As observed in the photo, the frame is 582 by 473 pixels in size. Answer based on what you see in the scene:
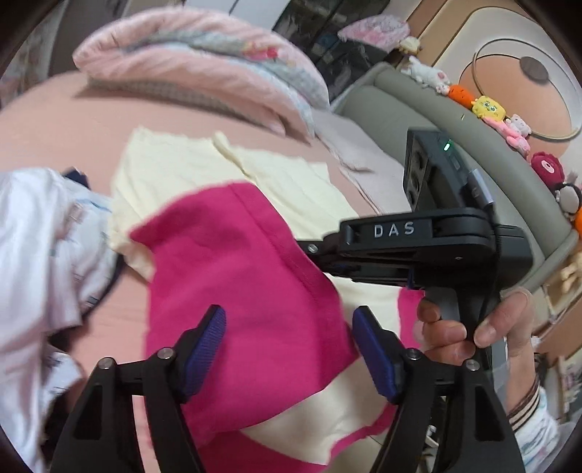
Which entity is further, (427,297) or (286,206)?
(286,206)

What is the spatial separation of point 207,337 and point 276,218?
0.312 ft

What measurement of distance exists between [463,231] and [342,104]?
1.76 metres

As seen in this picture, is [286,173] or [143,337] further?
[286,173]

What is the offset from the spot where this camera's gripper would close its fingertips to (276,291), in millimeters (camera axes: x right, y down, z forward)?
(-7, -4, 14)

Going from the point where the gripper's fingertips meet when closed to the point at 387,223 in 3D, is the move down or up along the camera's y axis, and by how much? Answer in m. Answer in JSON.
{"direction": "up", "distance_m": 0.045}

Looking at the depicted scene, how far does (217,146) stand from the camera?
0.46 meters

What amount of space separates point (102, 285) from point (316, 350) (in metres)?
0.22

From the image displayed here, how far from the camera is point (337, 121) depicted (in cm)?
111.7

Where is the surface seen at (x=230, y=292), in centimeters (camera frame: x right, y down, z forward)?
(-3.8, 3.2, 14.5)

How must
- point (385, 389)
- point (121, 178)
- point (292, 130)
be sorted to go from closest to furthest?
point (385, 389), point (121, 178), point (292, 130)

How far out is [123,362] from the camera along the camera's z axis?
14.6cm

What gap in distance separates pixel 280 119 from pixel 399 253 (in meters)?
0.78

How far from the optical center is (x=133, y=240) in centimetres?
17.5

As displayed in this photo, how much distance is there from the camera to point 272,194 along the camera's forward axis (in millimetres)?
426

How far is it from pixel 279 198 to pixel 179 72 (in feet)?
1.79

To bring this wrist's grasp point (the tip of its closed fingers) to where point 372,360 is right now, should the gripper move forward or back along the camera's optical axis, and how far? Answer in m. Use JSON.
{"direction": "back", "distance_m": 0.049}

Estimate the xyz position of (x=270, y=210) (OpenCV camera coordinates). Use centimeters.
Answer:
(-1.2, -2.5, 15.8)

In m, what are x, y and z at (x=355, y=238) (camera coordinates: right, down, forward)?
(0.035, -0.003, 0.112)

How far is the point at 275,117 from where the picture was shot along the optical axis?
691 mm

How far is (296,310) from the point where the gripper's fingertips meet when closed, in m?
0.02

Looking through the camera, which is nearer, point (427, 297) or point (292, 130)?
point (427, 297)

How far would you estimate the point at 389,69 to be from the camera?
1.09 meters

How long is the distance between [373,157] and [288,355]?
0.96 m

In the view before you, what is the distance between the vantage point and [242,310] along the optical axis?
0.14 meters

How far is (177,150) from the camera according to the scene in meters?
0.40

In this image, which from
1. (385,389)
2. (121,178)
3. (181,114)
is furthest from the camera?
(181,114)
